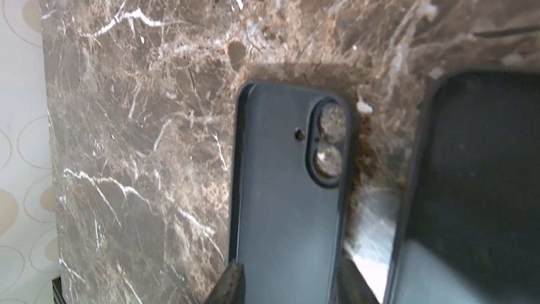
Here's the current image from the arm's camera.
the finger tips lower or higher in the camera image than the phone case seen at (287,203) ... Lower.
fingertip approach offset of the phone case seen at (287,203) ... 0.049 m.
